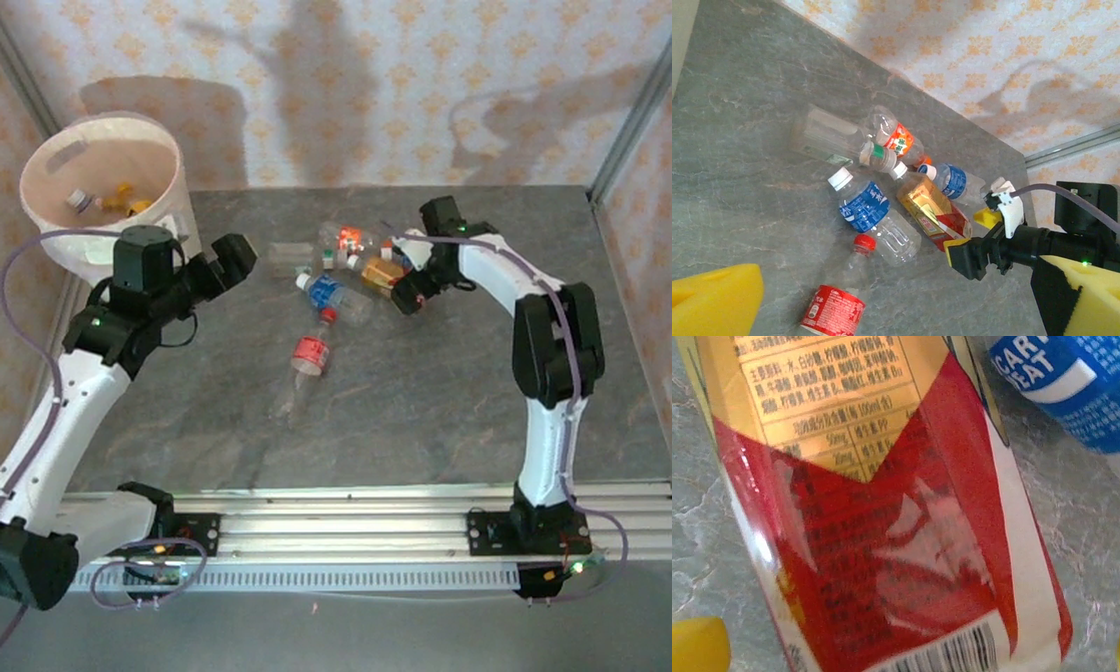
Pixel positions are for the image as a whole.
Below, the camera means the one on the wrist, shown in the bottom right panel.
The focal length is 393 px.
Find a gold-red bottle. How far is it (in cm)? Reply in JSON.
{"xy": [887, 501], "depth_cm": 7.6}
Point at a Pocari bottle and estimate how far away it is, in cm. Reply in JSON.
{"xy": [1119, 351], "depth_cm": 8.6}
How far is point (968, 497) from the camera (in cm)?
8.1
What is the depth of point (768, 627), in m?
0.141
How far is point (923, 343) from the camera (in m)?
0.079
